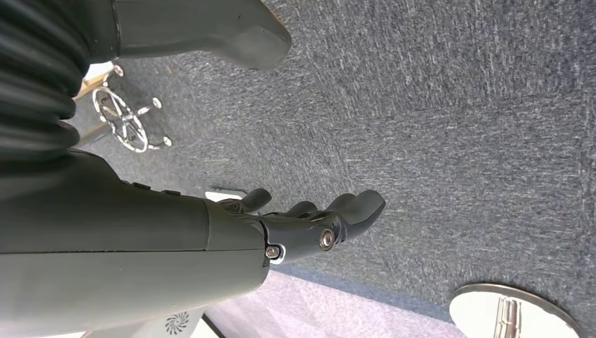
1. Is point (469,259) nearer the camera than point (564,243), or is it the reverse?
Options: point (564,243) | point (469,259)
point (564,243)
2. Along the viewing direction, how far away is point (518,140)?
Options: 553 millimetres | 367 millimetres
553 millimetres
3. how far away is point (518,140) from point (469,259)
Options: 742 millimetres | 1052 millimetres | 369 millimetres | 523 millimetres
369 millimetres
